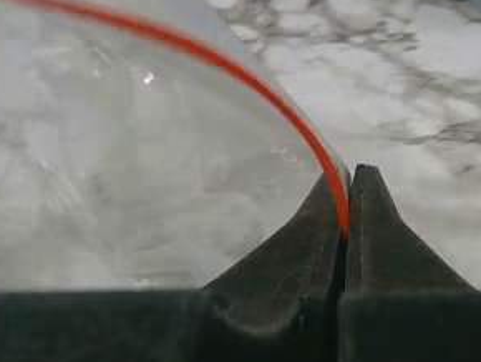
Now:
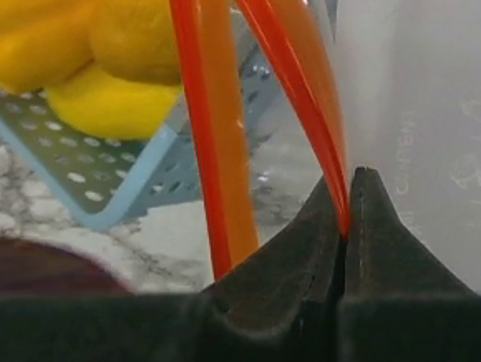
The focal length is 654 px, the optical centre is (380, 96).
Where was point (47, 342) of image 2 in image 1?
on the gripper
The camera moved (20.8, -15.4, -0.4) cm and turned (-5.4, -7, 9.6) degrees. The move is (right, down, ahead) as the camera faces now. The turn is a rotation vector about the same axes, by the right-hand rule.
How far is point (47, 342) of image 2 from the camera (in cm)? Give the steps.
In image 1: it moves with the camera, so can't triangulate
Depth ≈ 3.2 cm
